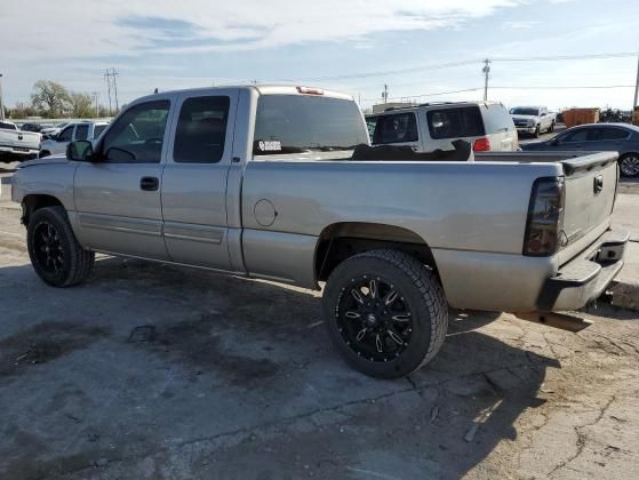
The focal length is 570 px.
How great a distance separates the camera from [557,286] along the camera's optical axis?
315cm

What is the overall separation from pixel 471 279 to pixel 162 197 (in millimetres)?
2681

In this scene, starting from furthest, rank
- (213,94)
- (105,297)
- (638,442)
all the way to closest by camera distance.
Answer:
(105,297)
(213,94)
(638,442)

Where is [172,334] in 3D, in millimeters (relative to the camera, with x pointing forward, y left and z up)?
(4670, 1196, -766)

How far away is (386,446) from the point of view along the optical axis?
3093mm

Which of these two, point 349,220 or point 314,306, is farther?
point 314,306

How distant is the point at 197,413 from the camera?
3.42 meters

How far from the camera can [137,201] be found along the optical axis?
5.02 meters

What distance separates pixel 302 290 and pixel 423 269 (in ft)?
7.95

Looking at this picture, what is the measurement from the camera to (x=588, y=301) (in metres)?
3.37

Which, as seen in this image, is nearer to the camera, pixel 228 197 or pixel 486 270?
pixel 486 270

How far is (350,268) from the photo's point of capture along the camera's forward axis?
12.5 ft

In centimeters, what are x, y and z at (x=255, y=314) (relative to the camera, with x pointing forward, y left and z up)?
(512, 57, -67)

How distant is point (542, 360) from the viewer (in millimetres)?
4176

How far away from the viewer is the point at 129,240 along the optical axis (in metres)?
5.21

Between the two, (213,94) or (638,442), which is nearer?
(638,442)

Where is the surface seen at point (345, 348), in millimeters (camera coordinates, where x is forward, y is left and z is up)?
(3924, -181, -741)

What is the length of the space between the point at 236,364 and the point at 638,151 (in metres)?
14.7

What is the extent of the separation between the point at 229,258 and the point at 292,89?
1.55 metres

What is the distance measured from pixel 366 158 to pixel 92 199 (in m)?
2.64

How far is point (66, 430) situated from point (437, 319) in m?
2.25

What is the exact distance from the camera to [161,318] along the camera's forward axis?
5.04m

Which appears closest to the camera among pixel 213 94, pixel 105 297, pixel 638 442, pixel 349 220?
pixel 638 442
